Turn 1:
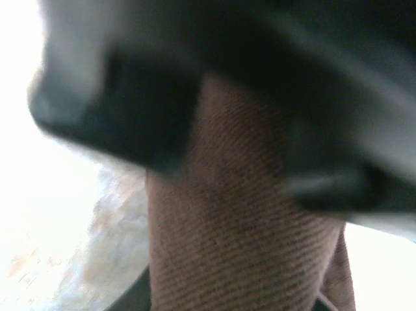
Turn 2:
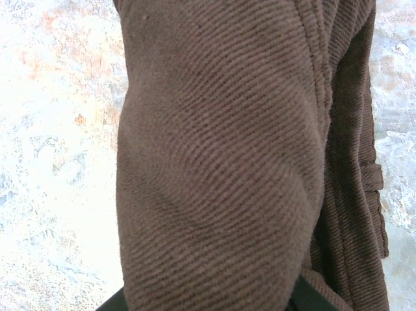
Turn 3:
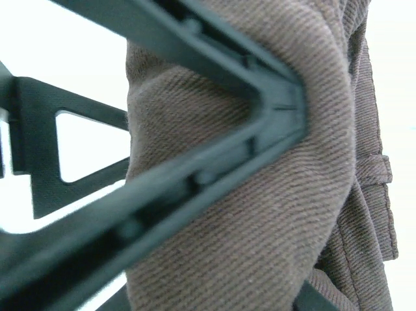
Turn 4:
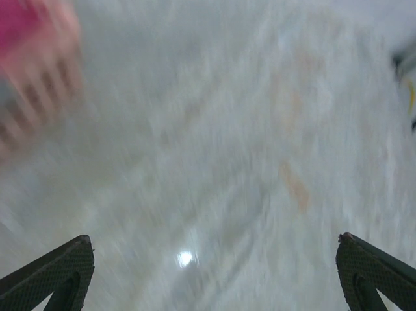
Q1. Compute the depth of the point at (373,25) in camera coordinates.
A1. Close to 40.3cm.

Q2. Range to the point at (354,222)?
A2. About 26.1cm.

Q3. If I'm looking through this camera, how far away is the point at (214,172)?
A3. It's about 24.1cm away.

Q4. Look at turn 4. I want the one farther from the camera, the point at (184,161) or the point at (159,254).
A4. My answer is the point at (184,161).

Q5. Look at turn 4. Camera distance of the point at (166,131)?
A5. Close to 24.5cm.

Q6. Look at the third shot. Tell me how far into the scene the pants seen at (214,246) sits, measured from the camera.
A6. I'd say 5.4cm.

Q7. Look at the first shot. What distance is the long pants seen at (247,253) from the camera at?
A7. That's 4.7cm.

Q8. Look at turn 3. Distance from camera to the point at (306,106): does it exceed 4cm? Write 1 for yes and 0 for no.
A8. 1

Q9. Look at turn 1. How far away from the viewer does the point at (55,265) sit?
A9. About 10.4cm from the camera.

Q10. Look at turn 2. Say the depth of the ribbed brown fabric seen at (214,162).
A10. It's about 5.3cm away.

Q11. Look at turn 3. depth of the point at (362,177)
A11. Close to 13.6cm.

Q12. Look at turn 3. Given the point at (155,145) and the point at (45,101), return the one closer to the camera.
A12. The point at (155,145) is closer to the camera.

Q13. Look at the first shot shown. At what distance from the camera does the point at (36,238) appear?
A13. I'd say 10.1cm.

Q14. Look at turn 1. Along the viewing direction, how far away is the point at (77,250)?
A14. The camera is 10.9cm from the point at (77,250).

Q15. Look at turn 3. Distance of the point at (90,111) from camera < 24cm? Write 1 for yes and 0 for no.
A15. 1

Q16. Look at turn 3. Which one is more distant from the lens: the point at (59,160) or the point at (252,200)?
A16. The point at (59,160).

